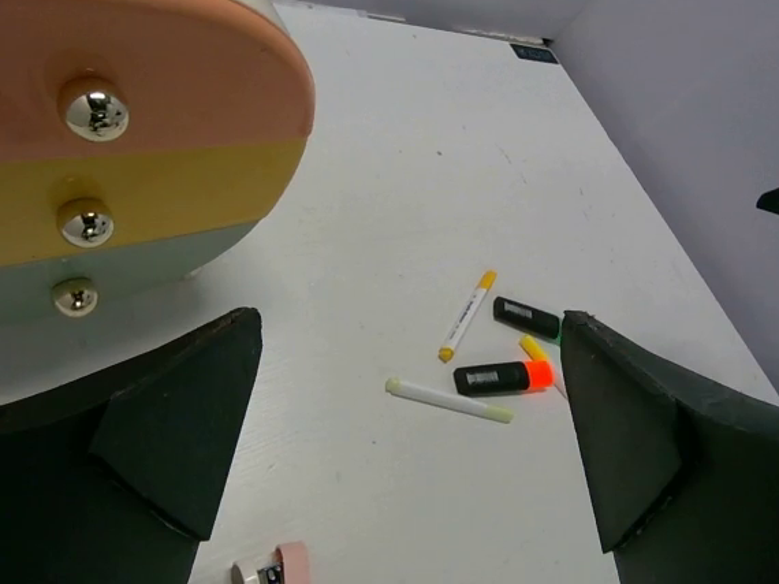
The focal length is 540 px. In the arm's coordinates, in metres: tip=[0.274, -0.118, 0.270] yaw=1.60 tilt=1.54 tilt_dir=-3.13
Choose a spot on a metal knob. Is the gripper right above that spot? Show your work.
Metal knob: pixel (74, 297)
Spot straight below the gripper: (204, 506)
Offset right in the image ≈ -0.105 m
Offset up in the image ≈ 0.081 m
Image right, in the arm's axes = (cos(yaw), sin(yaw)) = (cos(1.60), sin(1.60)) = (-0.029, 1.000)
Image up, in the arm's axes = (-sin(yaw), cos(yaw)) = (-1.000, -0.029)
Move = offset right · image right + offset up · image up = -0.105 · (-0.029, 1.000) + 0.081 · (-1.000, -0.029) = (-0.078, -0.107) m
Goal = tip + move = (0.274, -0.118) + (-0.078, -0.107) = (0.196, -0.225) m
Length of the move = √((-0.078)² + (-0.107)²) = 0.132 m
Lined up (within 0.02 m)? 0.132 ≥ 0.02, so no
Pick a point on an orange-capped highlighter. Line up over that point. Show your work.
Orange-capped highlighter: pixel (499, 378)
Spot straight below the gripper: (204, 506)
Offset right in the image ≈ 0.223 m
Offset up in the image ≈ 0.132 m
Image right, in the arm's axes = (cos(yaw), sin(yaw)) = (cos(1.60), sin(1.60)) = (-0.029, 1.000)
Image up, in the arm's axes = (-sin(yaw), cos(yaw)) = (-1.000, -0.029)
Move = offset right · image right + offset up · image up = 0.223 · (-0.029, 1.000) + 0.132 · (-1.000, -0.029) = (-0.138, 0.219) m
Goal = tip + move = (0.274, -0.118) + (-0.138, 0.219) = (0.136, 0.101) m
Length of the move = √((-0.138)² + 0.219²) = 0.259 m
Lined up to begin with (within 0.02 m)? 0.259 ≥ 0.02, so no
